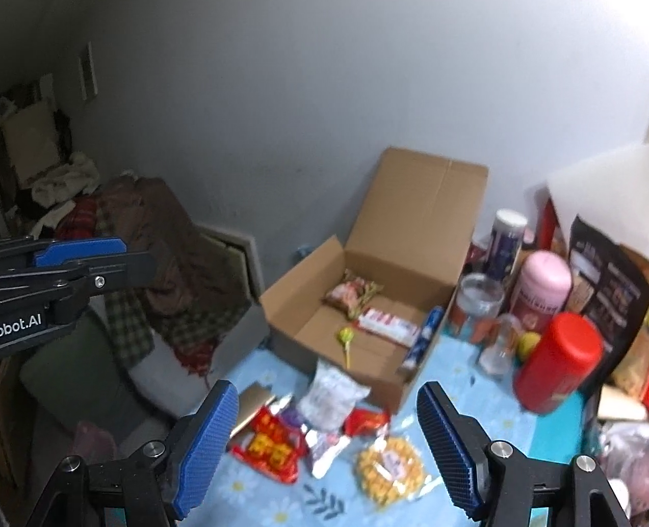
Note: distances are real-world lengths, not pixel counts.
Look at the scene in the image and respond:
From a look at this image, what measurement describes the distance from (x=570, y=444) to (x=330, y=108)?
0.81 meters

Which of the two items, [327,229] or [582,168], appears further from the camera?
[327,229]

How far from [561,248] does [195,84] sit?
1.09 metres

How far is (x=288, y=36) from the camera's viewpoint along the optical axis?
60.8 centimetres

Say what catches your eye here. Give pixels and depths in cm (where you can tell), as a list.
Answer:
- pink jar (544, 284): 43.2 cm
- round yellow waffle-like snack (389, 468): 31.8 cm
- red canister (559, 363): 32.1 cm
- dark printed bag (610, 289)

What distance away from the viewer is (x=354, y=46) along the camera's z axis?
1.801ft

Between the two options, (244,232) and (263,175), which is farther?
(244,232)

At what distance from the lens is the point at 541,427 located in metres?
0.35

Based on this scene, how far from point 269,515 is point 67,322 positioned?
36.3 cm

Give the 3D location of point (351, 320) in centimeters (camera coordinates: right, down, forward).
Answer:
(5.0, 10.5, 56.9)

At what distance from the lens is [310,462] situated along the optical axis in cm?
33.5

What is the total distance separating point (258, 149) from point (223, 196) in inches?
10.81

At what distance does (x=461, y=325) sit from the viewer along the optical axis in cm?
49.9

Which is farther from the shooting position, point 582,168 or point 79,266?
point 582,168

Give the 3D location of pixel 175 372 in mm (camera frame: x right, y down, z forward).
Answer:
(-440, 308, 805)

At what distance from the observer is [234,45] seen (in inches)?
27.25

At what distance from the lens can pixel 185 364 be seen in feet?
2.75

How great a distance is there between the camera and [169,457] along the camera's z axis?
65 mm
